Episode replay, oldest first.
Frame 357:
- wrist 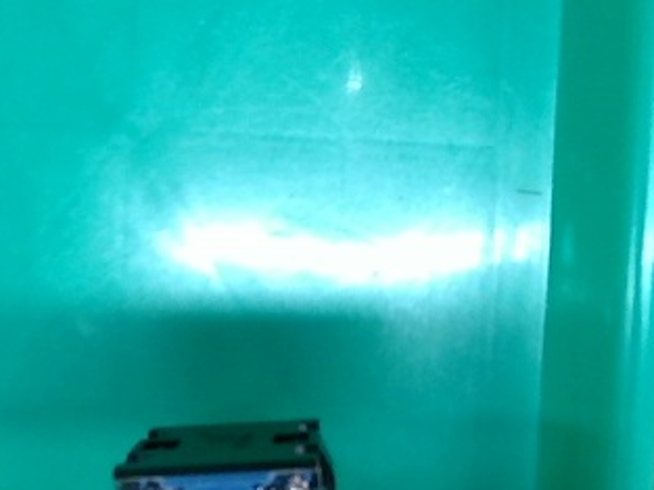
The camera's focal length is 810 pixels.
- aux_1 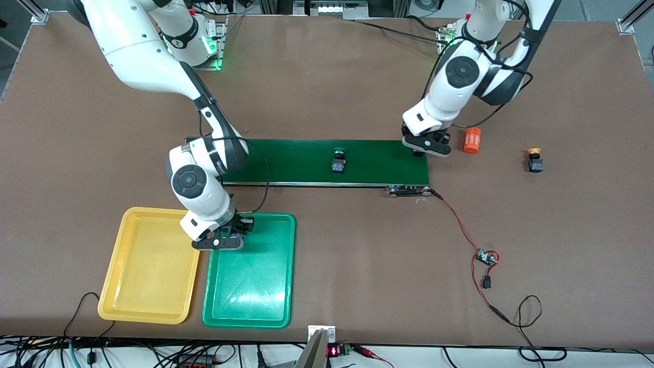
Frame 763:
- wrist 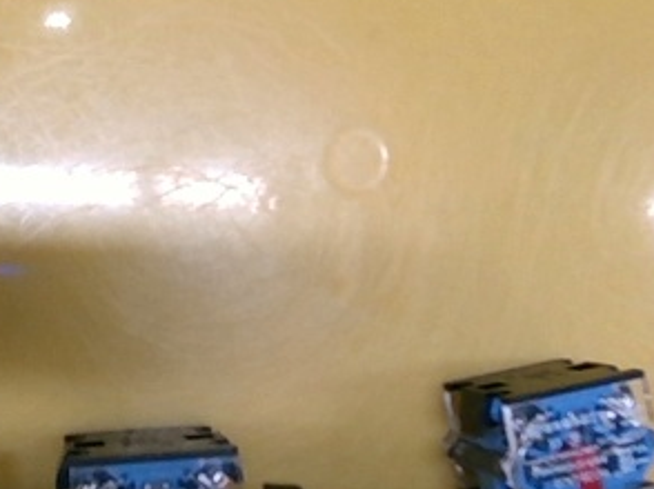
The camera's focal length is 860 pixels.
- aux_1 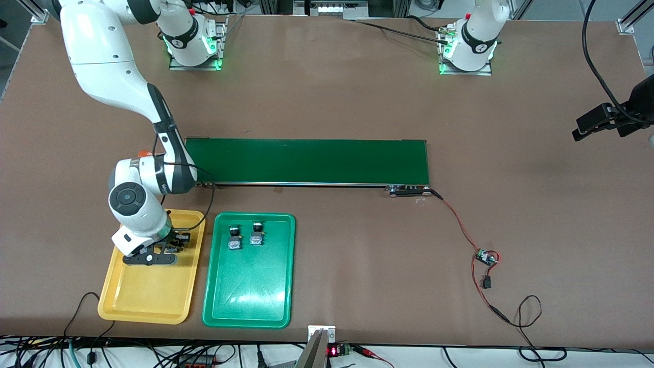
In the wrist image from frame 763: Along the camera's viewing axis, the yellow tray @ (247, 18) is 19.3 centimeters out.
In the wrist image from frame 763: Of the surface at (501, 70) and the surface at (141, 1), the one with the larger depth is the surface at (501, 70).
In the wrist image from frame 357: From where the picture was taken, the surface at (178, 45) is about 20.4 centimeters away.
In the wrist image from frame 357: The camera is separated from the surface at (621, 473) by 18.1 centimeters.
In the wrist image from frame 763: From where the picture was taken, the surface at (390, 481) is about 20.6 centimeters away.
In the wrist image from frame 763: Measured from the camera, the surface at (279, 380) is 19.6 centimeters away.
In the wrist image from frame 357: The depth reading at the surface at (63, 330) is 19.9 centimeters.
